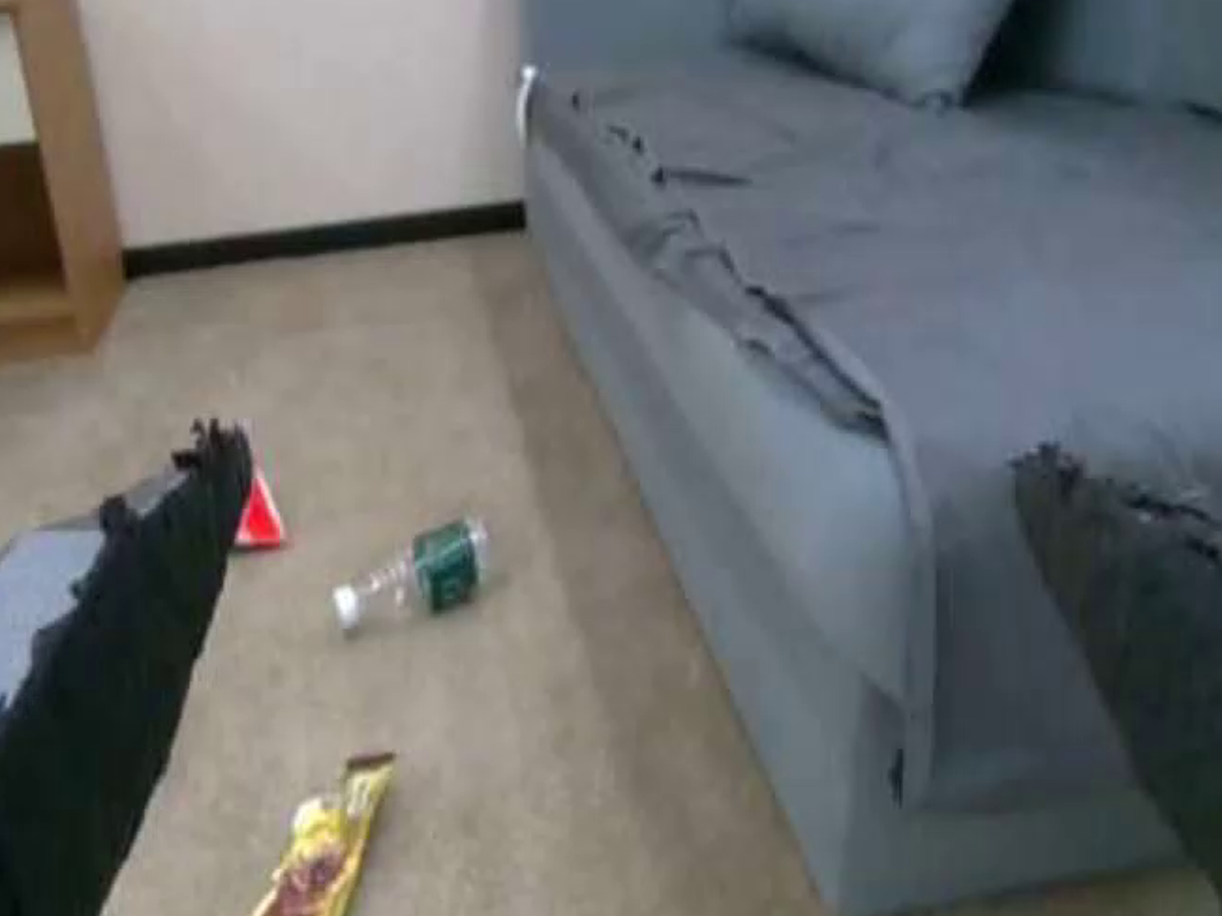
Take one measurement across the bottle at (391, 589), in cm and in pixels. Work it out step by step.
Physical span ~ 16.5 cm
Edges: (334, 614), (487, 550)
Span in the image = sqrt((487 - 334)**2 + (614 - 550)**2) = 166 px
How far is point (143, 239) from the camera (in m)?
1.814
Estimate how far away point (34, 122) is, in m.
1.422
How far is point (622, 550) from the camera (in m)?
1.056
